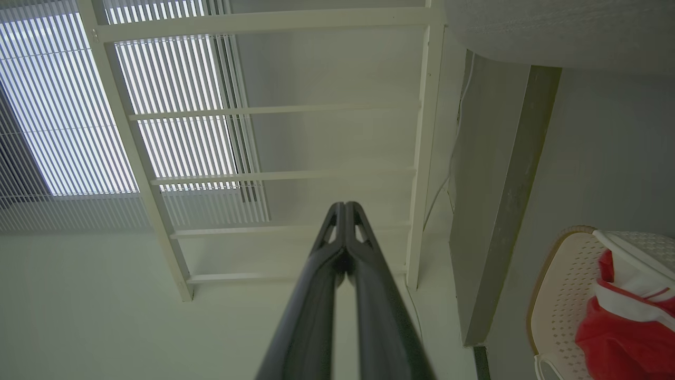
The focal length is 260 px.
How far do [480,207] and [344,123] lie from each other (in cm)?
53.9

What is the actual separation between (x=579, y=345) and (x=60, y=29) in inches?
67.08

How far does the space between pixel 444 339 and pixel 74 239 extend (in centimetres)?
163.1

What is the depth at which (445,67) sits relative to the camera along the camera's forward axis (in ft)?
2.759

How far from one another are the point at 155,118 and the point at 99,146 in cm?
43.1

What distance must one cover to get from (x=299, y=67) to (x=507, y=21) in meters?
0.774

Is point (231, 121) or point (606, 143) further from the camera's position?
point (231, 121)

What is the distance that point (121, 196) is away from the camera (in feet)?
3.637

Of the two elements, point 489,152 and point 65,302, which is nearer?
point 489,152

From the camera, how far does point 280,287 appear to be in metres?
0.998

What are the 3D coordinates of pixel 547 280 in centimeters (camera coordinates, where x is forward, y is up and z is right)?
(44.2, -16.0, 36.2)

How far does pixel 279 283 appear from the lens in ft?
3.290

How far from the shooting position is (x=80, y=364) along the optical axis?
2.931ft

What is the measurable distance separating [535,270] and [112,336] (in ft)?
4.721

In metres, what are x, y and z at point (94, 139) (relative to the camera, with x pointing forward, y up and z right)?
(1.019, 0.206, -1.011)

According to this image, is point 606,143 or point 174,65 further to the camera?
point 174,65

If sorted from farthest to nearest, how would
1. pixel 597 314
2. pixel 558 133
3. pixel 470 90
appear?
pixel 470 90 > pixel 558 133 > pixel 597 314

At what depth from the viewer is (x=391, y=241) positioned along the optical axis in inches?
39.51

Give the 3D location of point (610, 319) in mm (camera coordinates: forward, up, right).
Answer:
(372, -198, 412)

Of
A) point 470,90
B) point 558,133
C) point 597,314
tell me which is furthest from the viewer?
point 470,90

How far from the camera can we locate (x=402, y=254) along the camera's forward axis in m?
0.977

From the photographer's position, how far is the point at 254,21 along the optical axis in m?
0.608

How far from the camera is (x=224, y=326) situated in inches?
37.18
